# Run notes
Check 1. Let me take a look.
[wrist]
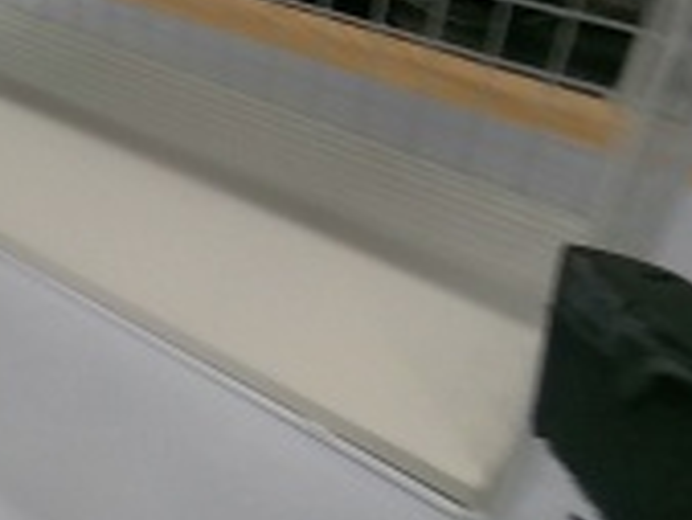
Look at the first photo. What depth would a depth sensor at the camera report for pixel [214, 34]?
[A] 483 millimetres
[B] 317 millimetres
A

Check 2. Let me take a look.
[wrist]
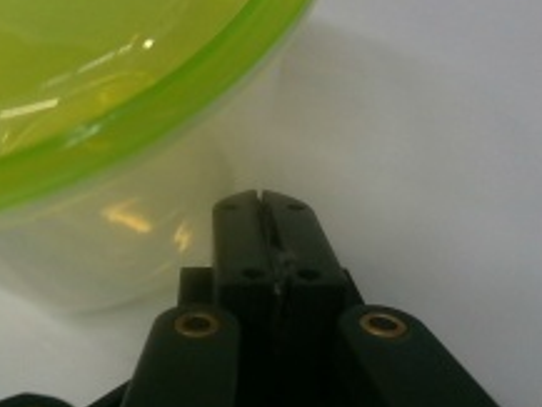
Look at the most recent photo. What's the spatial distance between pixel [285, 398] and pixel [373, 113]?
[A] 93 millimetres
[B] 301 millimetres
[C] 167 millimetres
A

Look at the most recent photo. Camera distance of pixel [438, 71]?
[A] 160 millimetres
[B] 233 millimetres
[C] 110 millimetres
A

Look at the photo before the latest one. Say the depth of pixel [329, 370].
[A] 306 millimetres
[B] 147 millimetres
A

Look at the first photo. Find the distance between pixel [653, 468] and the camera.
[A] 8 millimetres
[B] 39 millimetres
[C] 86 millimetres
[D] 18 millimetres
C

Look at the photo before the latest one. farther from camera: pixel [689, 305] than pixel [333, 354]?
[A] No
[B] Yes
A

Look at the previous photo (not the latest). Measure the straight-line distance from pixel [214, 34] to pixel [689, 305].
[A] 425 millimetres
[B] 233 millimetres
A

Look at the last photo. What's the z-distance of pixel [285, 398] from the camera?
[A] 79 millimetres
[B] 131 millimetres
A

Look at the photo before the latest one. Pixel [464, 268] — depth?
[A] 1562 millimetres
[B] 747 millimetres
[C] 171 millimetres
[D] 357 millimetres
D

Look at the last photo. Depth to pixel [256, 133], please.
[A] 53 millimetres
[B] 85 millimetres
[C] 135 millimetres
C

